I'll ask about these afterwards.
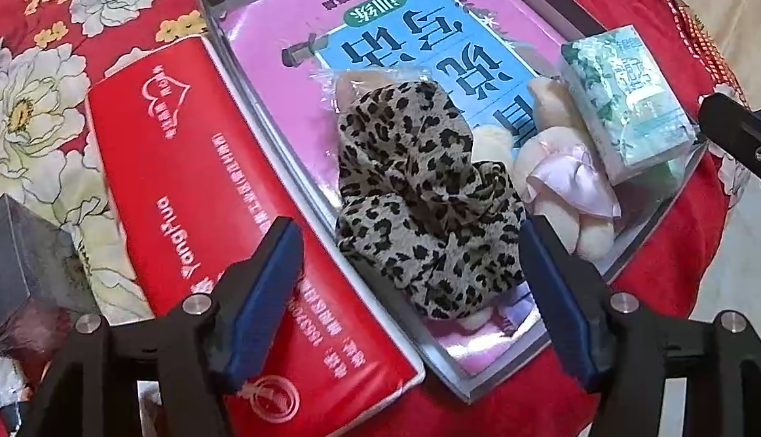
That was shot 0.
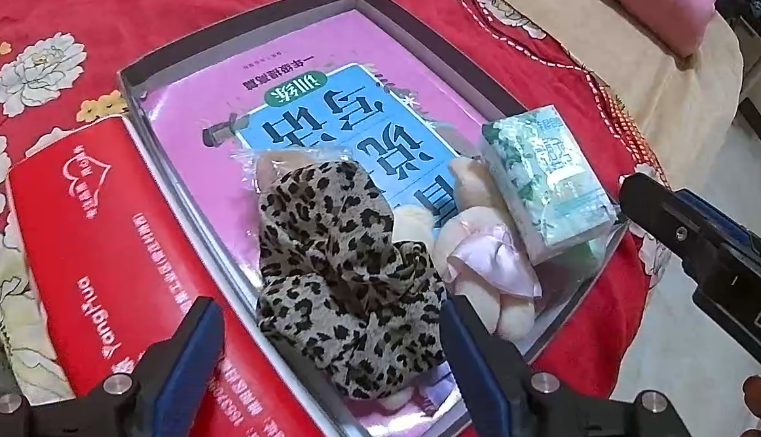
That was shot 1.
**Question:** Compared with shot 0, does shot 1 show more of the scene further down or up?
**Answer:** Up.

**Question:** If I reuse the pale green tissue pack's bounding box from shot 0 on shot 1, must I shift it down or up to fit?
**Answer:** Down.

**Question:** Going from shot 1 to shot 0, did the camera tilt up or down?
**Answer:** Down.

